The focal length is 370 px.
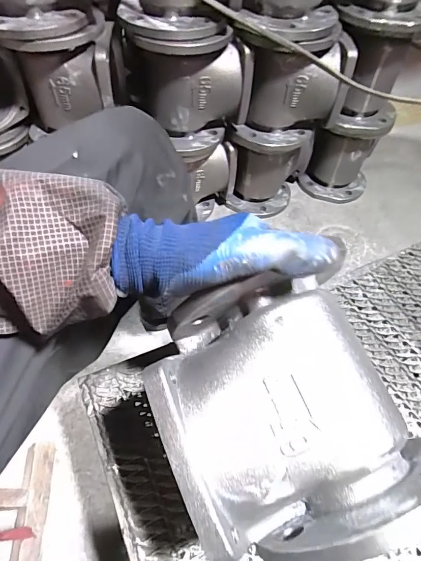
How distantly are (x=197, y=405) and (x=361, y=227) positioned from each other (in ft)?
2.461

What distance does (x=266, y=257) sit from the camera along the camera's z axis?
0.246 meters

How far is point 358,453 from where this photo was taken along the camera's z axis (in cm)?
25.3

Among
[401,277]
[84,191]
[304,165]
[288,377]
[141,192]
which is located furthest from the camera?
[304,165]

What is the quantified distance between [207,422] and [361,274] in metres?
0.373

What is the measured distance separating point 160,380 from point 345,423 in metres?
0.134

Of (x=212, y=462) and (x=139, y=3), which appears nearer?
(x=212, y=462)

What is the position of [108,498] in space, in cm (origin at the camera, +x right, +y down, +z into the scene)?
(-15.0, 32.0, 54.1)

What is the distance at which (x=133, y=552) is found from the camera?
345 millimetres

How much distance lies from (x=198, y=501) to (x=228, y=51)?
65.5cm

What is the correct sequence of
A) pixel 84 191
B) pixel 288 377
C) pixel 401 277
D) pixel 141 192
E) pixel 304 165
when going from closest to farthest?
pixel 84 191 < pixel 288 377 < pixel 141 192 < pixel 401 277 < pixel 304 165

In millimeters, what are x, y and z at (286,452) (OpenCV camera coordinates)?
(52, 118, 254)

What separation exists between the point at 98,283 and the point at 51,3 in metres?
0.538

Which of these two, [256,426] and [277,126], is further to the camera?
[277,126]

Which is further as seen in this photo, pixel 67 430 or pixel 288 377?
pixel 67 430

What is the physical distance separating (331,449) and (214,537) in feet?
0.315

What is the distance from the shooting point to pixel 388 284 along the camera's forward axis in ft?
1.760

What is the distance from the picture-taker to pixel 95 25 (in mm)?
578

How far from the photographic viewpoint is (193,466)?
0.252 meters

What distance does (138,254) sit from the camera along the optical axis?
0.247m

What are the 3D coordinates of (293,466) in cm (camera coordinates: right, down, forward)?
(5.7, 12.8, 25.5)

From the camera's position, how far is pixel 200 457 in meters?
0.256

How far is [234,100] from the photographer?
676mm
